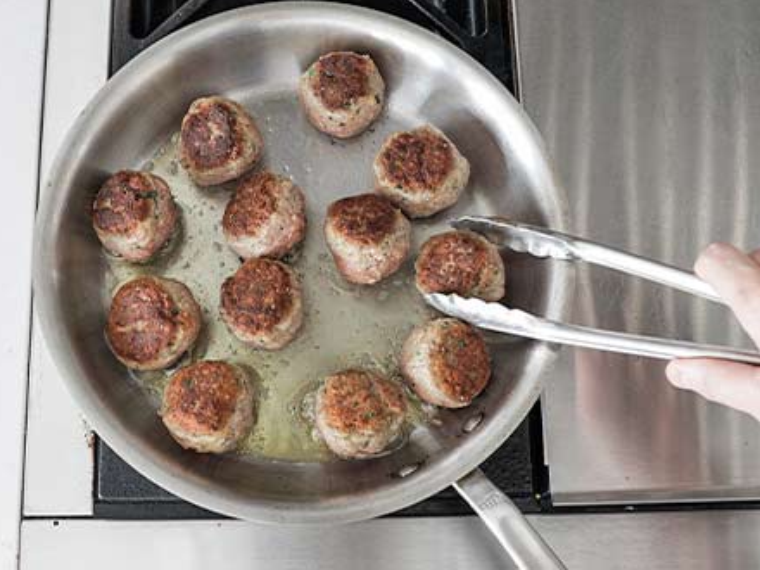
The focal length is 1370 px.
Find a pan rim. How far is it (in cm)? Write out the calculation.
Position in the image: (240, 500)
Opposite edges: (173, 33), (380, 510)
Apparent span = sqrt((380 - 173)^2 + (510 - 33)^2) = 520 px
Actual span: about 29.9 cm
Depth = focal length * actual span / apparent span = 1370 * 29.9 / 520 = 78.8 cm
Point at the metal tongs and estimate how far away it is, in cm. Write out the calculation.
Position in the image: (574, 332)
Opposite edges: (429, 294), (757, 353)
Apparent span = sqrt((757 - 429)^2 + (353 - 294)^2) = 333 px
Actual span: about 19.4 cm
Depth = focal length * actual span / apparent span = 1370 * 19.4 / 333 = 79.8 cm
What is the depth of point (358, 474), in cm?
82.4
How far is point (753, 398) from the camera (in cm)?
68.9
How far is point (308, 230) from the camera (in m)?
0.883
